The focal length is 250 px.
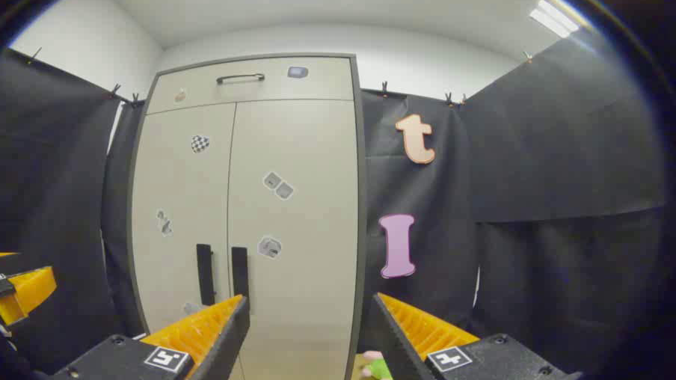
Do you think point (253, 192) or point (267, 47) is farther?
point (267, 47)

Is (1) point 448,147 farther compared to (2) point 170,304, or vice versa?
(1) point 448,147

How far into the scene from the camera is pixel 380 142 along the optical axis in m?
1.116

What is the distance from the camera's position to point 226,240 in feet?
1.391

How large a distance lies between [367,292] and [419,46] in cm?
180.1

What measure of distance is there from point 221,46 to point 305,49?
0.594 meters

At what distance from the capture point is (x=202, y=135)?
44.9cm

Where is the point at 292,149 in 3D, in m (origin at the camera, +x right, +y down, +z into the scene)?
(-0.089, -0.091, 0.464)

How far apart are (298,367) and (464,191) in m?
1.124

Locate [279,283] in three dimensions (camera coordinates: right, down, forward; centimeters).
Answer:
(-11.0, 20.6, 42.1)

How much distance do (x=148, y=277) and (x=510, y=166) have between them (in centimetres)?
135.4

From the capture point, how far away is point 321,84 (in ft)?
1.644

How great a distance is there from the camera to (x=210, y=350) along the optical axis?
68mm

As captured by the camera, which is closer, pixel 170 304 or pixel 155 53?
pixel 170 304

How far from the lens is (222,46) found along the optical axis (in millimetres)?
1233

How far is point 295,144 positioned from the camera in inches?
18.37

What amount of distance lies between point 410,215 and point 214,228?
853mm

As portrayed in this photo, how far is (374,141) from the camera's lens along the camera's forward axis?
3.650 ft

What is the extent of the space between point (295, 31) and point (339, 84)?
4.305ft

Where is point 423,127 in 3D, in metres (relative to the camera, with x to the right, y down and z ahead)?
(0.449, -0.369, 1.157)

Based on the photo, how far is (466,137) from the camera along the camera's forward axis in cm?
118.6
